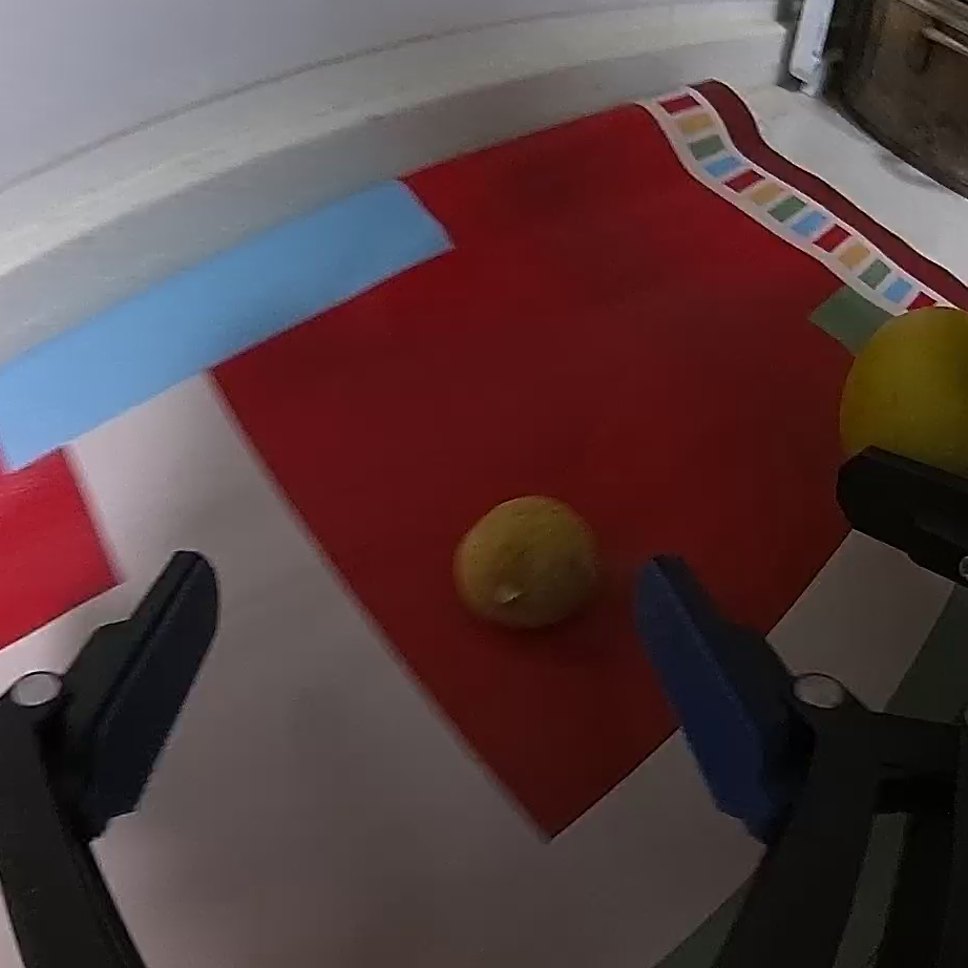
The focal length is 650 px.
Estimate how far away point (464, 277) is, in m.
0.204
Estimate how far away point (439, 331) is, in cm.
19.2
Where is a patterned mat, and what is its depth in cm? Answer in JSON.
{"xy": [540, 329], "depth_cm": 19.3}
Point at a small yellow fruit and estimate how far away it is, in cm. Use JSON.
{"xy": [526, 562], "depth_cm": 12.4}
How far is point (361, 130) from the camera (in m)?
0.214
